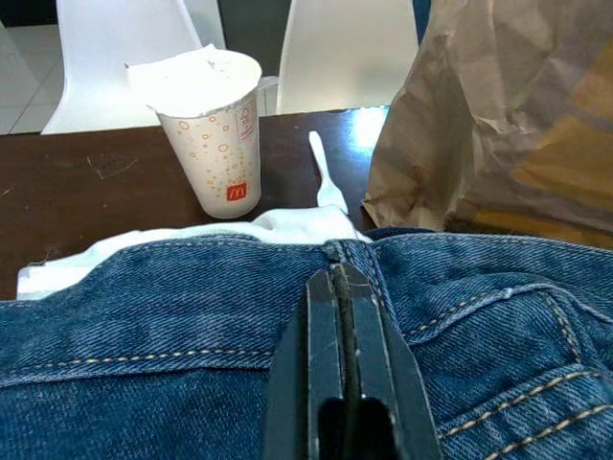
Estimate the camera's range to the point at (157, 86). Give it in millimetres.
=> 263 millimetres
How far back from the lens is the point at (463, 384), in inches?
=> 3.8 inches
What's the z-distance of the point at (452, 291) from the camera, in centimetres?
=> 11.7 centimetres
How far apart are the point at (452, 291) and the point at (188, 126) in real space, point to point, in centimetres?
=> 22.5 centimetres
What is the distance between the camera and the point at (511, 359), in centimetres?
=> 9.8 centimetres
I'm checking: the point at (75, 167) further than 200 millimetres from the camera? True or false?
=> true
